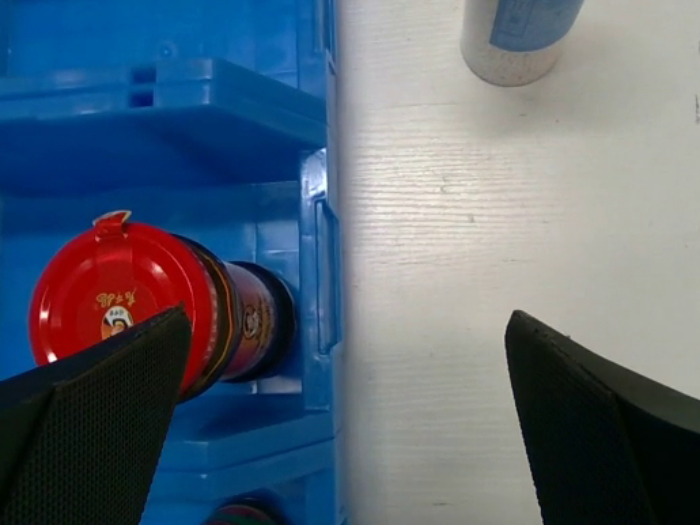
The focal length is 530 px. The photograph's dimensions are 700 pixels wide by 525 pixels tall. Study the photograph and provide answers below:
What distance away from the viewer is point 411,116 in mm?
316

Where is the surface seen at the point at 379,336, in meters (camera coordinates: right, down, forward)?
(0.017, 0.042, 0.304)

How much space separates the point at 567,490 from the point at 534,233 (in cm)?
21.2

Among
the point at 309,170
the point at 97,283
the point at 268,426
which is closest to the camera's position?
the point at 97,283

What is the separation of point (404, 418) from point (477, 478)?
5.1 cm

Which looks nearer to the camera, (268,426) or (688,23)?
(268,426)

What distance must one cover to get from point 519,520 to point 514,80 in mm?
244

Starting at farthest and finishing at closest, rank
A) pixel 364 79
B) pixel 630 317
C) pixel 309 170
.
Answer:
1. pixel 364 79
2. pixel 630 317
3. pixel 309 170

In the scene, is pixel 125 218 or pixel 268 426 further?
pixel 268 426

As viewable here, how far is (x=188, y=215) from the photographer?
1.075 ft

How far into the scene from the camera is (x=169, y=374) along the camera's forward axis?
13.8 cm

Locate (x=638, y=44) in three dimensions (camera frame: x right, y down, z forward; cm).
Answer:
(16.7, -12.7, 30.1)

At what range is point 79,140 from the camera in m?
0.250

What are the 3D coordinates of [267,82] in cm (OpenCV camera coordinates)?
(-3.7, -8.0, 23.7)

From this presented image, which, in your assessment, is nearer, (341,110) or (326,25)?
(326,25)

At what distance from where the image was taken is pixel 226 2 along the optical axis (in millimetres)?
341

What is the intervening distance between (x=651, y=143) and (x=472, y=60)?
4.41 inches

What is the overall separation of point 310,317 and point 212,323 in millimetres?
81

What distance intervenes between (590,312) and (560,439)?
7.93 inches

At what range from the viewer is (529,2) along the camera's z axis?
0.228 m

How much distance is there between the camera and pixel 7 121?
0.228m

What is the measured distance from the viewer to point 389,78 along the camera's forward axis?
32.1 cm

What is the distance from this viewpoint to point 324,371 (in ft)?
0.825
